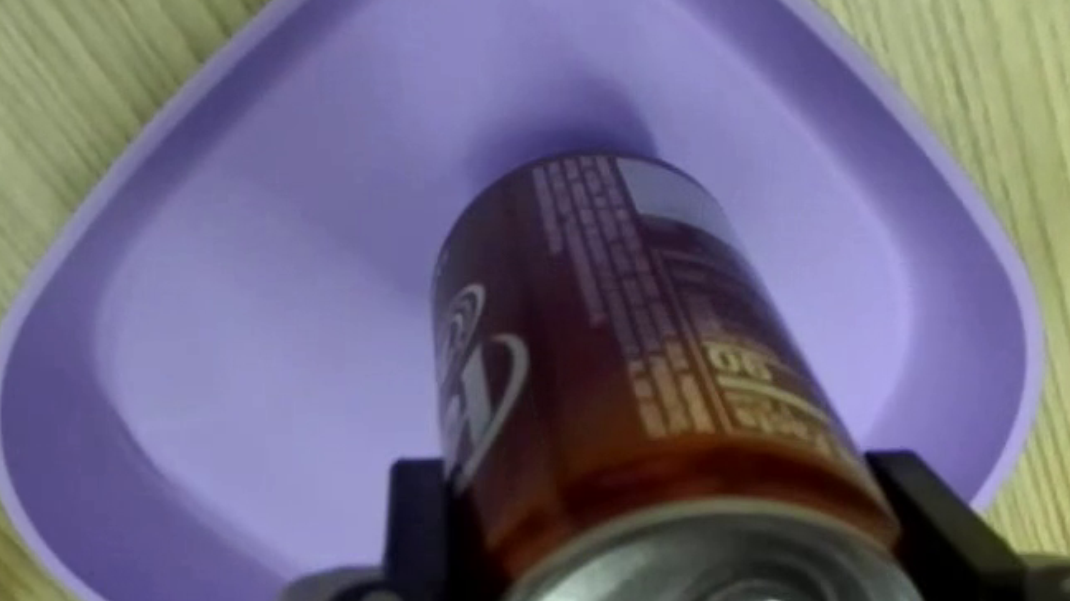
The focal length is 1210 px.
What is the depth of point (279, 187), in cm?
23.4
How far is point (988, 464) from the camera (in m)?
0.25
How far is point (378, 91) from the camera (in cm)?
22.4
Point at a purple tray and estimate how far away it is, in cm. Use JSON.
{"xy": [537, 22], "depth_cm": 21.8}
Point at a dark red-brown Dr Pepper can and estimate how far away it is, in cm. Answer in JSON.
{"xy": [662, 479], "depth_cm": 13.3}
